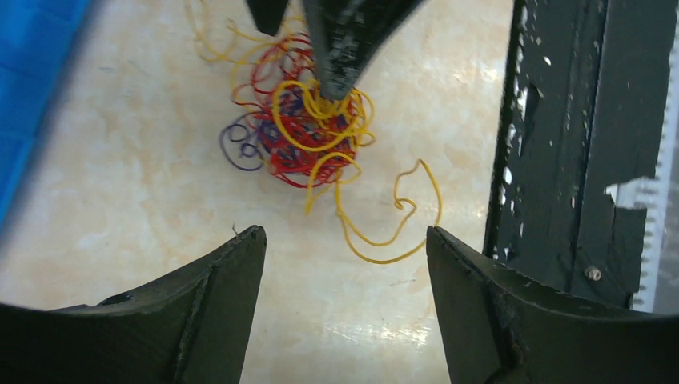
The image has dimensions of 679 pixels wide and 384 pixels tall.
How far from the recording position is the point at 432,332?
0.272 meters

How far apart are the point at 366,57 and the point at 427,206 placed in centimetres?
15.8

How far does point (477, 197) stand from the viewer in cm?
27.1

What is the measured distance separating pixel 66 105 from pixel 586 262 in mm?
424

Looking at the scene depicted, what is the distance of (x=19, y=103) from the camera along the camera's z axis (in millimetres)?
228

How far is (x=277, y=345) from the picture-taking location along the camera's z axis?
0.271 metres

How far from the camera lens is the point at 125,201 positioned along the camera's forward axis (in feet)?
0.885

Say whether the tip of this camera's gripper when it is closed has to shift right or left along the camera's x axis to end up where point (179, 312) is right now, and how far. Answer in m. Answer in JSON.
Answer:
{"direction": "left", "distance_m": 0.036}

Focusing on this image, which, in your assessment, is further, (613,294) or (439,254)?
(613,294)

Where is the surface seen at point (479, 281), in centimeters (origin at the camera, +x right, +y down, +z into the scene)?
(3.5, 2.3, 9.0)

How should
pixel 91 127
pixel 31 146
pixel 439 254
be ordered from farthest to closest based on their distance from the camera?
pixel 91 127, pixel 31 146, pixel 439 254

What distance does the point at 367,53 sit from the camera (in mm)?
137

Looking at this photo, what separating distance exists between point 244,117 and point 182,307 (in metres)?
0.216

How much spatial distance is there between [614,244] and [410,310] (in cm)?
16.6

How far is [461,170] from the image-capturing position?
27.1 cm

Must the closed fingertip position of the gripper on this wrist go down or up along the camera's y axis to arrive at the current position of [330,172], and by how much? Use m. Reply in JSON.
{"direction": "up", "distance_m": 0.034}

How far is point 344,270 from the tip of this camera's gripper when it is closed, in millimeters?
129

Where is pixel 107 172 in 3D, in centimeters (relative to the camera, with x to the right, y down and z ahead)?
(-18.7, -1.5, 26.9)

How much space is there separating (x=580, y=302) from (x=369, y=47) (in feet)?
0.361

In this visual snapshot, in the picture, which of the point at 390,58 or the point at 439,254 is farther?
the point at 390,58

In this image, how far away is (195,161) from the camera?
270 millimetres

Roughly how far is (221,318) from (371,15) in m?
0.114

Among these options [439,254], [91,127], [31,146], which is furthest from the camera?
[91,127]

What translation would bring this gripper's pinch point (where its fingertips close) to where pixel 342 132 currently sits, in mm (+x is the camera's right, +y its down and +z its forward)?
(-2, -57, 68)

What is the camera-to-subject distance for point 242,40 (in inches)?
10.60

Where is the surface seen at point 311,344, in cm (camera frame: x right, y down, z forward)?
(-2.6, 12.0, 27.1)
